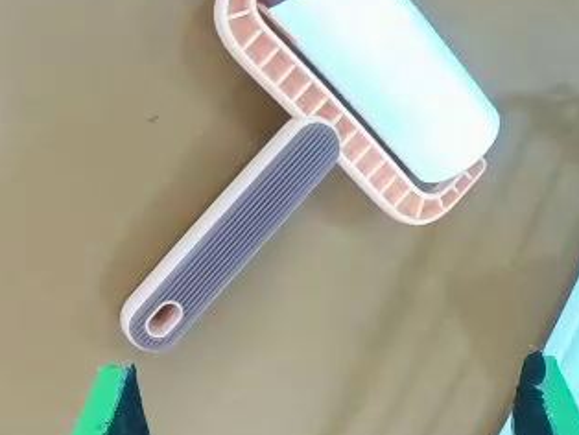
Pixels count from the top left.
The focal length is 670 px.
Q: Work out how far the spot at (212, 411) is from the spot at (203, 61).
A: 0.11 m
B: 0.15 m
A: B
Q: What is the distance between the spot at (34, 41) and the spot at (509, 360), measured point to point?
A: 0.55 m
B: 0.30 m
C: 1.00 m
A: B
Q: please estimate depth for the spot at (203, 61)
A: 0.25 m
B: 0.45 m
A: A
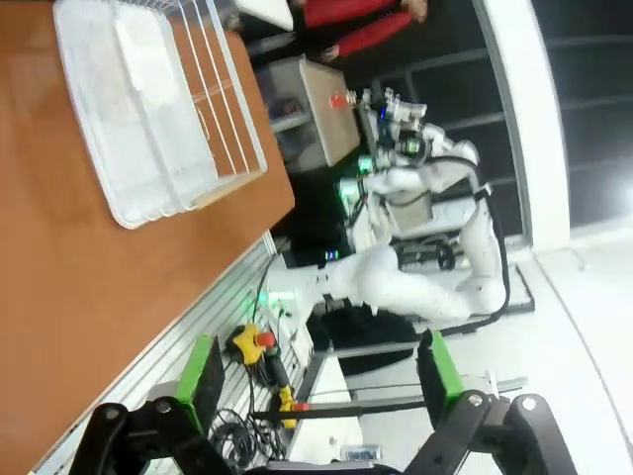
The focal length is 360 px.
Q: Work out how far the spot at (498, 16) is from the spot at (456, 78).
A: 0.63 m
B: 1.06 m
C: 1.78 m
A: B
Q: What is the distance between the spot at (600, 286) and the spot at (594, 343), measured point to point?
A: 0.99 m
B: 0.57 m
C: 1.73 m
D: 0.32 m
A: A
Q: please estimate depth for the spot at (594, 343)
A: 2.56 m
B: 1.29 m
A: A
